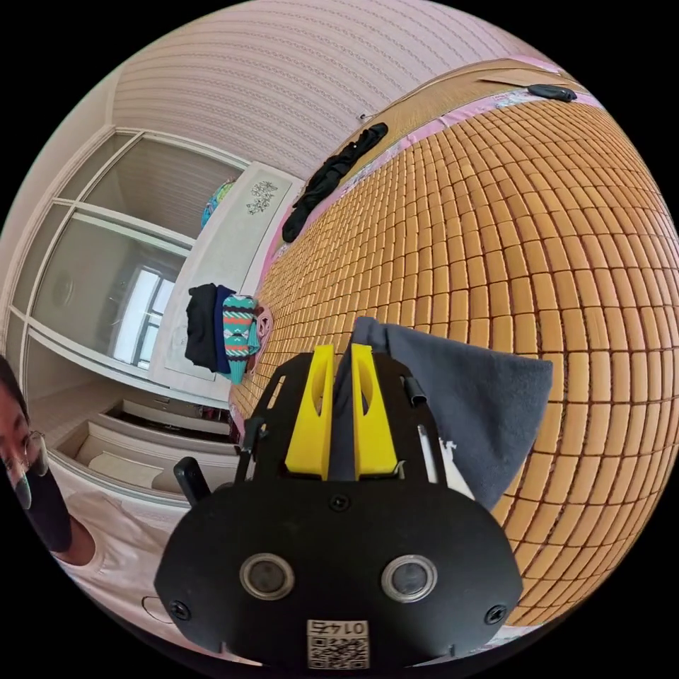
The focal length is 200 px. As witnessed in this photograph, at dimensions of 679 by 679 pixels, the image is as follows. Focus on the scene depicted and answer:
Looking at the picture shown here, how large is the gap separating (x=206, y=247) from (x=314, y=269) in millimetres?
998

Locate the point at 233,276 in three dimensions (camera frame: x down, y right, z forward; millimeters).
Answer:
(-443, -657, 1090)

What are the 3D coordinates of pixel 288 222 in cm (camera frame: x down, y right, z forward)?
(-61.9, -25.3, 85.4)

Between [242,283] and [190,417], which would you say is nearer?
[242,283]

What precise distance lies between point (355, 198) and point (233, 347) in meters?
0.581

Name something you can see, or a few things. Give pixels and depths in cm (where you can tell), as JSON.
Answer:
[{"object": "dark garment", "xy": [332, 177], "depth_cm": 62.8}, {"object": "gray shirt", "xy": [481, 404]}, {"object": "person", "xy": [42, 494]}, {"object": "mat", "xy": [530, 249]}]

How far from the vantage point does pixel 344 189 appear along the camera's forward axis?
1.832ft

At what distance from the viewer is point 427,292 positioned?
219 millimetres

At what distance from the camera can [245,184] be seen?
109.4 cm

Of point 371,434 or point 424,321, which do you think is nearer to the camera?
point 371,434

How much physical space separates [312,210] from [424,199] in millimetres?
691

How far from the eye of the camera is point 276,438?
0.066 m

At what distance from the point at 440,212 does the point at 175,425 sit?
3813mm

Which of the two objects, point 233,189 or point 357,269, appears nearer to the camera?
point 357,269

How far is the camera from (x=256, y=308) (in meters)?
0.687

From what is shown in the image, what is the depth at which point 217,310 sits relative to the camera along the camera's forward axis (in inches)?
22.08

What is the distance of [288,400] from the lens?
8.1 centimetres

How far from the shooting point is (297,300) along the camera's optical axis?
52.6cm
